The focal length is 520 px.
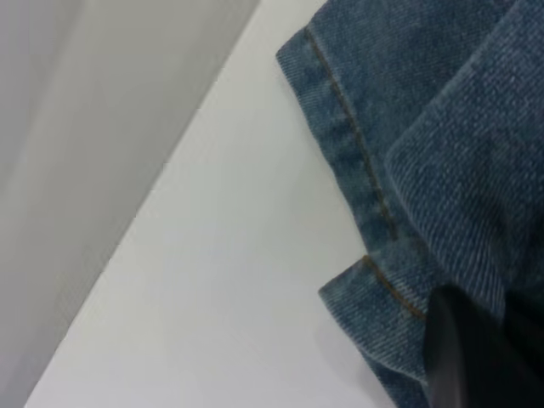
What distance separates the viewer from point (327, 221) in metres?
0.20

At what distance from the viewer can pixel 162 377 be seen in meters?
0.24

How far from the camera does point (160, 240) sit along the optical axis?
0.25 metres

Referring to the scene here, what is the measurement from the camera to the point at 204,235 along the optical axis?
23.5cm

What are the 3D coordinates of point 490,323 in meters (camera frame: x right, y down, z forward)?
(0.043, 0.023, 0.107)

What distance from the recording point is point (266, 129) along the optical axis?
0.719ft

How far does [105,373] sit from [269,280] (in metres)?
0.11

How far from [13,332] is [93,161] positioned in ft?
0.41

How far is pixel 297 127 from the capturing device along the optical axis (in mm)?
211

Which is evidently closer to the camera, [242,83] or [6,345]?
[242,83]

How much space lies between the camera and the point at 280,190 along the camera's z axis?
216 millimetres

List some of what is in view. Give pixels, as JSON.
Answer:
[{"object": "stitched hem", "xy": [373, 196]}]

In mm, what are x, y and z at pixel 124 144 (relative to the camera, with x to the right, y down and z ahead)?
(-80, -34, 274)

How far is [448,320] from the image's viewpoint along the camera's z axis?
0.356ft

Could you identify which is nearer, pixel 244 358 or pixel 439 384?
pixel 439 384

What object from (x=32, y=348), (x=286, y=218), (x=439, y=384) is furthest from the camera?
(x=32, y=348)
